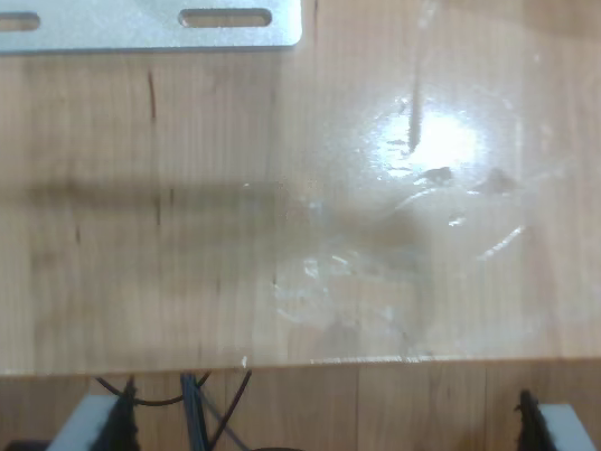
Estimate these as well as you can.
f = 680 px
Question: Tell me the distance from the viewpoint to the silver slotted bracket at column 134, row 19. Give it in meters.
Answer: 0.241 meters

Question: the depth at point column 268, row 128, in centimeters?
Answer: 25.1 centimeters

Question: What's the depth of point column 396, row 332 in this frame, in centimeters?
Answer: 25.9 centimeters

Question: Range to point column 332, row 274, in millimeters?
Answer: 256 millimeters

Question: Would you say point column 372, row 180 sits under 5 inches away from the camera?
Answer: No

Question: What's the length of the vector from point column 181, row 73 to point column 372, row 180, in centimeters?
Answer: 7.9 centimeters

